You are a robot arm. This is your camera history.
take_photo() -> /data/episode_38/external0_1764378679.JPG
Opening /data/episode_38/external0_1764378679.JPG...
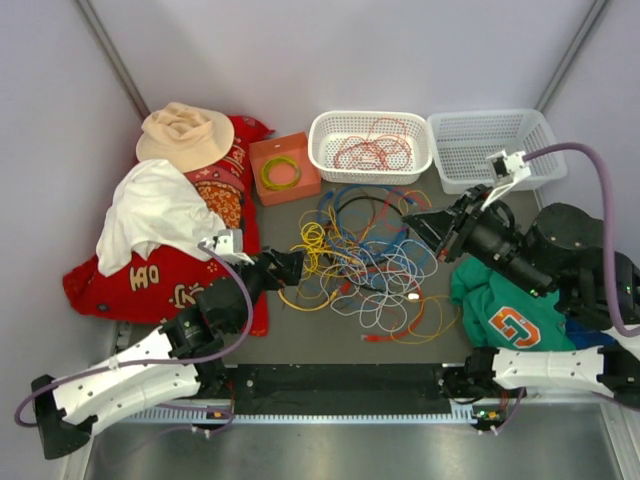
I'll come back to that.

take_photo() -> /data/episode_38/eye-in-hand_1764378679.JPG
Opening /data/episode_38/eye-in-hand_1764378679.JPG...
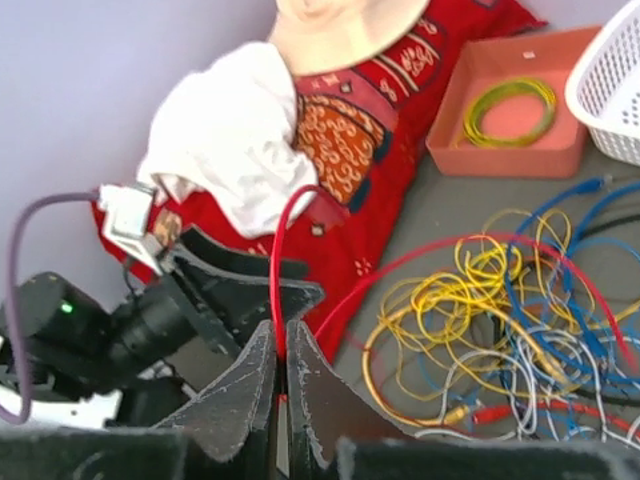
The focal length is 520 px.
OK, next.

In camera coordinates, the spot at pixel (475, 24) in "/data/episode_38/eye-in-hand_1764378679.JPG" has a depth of 764 millimeters.
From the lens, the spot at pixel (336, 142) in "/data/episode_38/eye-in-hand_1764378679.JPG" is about 701 millimeters away.
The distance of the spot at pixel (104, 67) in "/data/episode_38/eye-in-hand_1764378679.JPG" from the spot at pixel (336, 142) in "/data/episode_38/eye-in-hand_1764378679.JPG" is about 365 millimeters.
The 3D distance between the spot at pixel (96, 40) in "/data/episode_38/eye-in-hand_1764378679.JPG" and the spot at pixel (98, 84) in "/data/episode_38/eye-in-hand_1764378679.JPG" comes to 61 millimeters.
